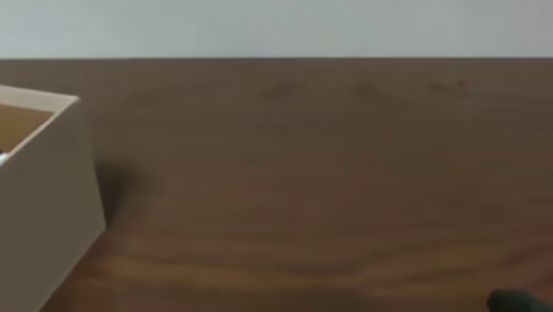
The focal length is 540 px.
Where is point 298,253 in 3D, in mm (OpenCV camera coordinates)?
(14, 62, 355)

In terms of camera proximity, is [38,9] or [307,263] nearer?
[307,263]

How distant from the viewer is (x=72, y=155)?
317 millimetres

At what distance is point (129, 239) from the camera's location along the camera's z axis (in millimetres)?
363

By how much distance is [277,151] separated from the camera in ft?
1.496

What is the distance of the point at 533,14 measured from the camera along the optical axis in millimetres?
601

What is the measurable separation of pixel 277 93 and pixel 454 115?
0.169 meters

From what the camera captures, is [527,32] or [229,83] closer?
[229,83]

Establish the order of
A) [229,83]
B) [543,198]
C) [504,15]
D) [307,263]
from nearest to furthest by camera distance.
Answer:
1. [307,263]
2. [543,198]
3. [229,83]
4. [504,15]

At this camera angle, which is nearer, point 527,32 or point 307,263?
point 307,263

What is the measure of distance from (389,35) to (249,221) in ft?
1.077

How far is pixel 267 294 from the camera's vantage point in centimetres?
32.6

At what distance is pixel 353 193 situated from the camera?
16.07 inches

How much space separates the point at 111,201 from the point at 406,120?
27.1 cm

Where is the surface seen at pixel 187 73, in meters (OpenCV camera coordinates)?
(-0.098, -0.091, 0.584)

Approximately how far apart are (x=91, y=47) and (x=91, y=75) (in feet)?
0.165

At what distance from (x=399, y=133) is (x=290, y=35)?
197 millimetres

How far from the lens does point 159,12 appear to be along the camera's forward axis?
590mm

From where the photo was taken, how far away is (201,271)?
13.40 inches

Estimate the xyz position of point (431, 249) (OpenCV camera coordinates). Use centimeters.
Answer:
(9.9, 6.0, 36.0)

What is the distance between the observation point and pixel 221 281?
33.3 centimetres

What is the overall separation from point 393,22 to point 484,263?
33.2 centimetres

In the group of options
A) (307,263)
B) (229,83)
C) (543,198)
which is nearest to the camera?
(307,263)
